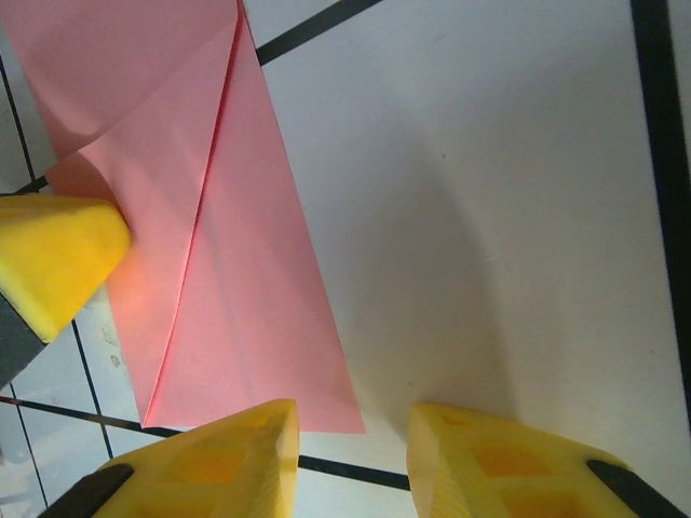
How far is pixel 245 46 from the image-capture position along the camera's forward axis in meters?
0.096

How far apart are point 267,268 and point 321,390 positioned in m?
0.033

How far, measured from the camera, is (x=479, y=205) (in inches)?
2.93

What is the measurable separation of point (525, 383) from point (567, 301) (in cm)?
1.7

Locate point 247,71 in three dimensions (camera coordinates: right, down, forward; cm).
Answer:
(-2.2, -4.4, 9.7)

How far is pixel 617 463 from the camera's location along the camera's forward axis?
0.064 m

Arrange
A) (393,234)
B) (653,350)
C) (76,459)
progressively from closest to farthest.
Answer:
(653,350)
(393,234)
(76,459)

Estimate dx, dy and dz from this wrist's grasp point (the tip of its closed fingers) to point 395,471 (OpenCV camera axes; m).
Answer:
(0.009, 0.013, 0.004)

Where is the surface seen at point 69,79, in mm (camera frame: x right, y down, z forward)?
(-91, -61, 140)

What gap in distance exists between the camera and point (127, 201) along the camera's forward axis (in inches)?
5.31

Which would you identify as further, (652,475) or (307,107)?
(307,107)

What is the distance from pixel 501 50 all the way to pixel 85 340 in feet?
0.589

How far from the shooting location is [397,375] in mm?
91

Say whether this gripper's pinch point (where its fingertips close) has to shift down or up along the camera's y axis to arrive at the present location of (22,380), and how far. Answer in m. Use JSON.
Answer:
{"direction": "down", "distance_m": 0.028}

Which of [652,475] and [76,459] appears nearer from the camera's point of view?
[652,475]

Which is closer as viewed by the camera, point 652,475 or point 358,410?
point 652,475

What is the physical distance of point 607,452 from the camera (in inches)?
2.69

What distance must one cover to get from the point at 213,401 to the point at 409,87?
10.6cm

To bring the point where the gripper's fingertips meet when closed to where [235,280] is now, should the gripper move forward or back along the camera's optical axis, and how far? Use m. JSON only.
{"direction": "forward", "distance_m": 0.021}

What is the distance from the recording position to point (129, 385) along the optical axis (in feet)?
0.522

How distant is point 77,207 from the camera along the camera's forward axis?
0.123 metres

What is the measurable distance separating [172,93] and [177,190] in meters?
0.026

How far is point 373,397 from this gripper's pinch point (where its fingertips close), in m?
0.007

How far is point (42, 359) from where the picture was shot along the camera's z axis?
0.203 meters

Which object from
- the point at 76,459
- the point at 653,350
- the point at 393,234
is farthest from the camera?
the point at 76,459

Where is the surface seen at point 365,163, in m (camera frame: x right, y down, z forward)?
(0.004, -0.020, 0.085)

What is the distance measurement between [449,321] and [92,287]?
0.331ft
